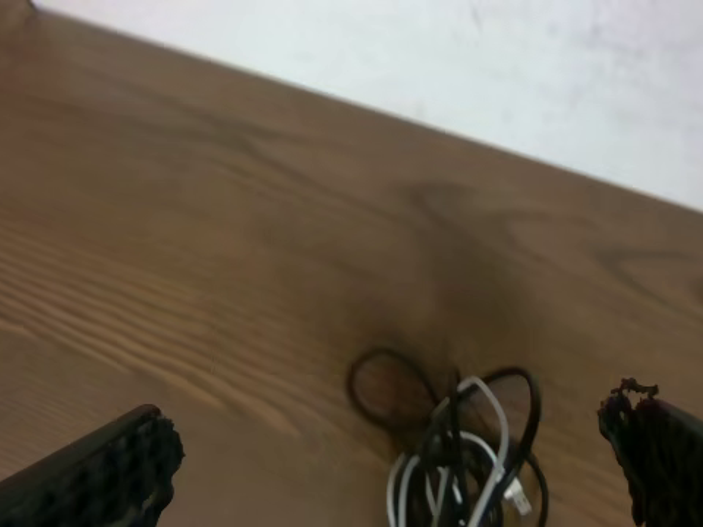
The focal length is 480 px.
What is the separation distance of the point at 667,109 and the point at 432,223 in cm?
23.3

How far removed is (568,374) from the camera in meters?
0.371

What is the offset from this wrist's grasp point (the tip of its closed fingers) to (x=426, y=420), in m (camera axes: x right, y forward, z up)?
(0.048, 0.256, -0.084)

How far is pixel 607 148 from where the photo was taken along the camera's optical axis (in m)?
0.451

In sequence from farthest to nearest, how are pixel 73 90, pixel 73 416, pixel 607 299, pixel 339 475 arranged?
pixel 73 90 → pixel 607 299 → pixel 73 416 → pixel 339 475

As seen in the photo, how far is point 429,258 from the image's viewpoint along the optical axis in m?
0.430

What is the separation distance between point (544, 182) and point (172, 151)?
1.249ft

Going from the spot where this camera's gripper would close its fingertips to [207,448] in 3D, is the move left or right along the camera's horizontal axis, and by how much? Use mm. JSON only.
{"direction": "left", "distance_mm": 108}

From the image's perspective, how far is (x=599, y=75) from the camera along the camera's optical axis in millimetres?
399

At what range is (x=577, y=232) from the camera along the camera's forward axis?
0.446 metres

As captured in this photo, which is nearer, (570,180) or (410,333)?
(410,333)

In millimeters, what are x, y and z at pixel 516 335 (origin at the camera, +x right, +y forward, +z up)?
(139, 388, -61)

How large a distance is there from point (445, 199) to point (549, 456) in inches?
9.81

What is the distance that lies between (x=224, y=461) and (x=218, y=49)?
0.445 metres

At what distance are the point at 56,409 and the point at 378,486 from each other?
9.19 inches

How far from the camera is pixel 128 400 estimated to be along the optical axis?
360 mm

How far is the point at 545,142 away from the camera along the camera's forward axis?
475mm

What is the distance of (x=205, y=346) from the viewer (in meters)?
0.383

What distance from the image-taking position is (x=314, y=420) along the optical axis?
1.154 feet

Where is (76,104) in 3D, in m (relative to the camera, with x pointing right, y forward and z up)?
(-0.285, 0.528, 0.167)

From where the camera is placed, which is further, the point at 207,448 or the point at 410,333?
the point at 410,333

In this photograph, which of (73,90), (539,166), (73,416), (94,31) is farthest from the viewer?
(94,31)

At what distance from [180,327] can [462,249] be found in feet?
0.817

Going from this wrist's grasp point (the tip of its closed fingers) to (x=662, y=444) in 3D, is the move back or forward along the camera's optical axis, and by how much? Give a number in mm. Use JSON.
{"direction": "back", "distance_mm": 17}

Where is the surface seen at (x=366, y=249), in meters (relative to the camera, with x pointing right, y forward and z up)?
(0.015, 0.434, 0.013)

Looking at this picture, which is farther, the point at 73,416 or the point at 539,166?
the point at 539,166

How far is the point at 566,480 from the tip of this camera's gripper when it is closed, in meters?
0.301
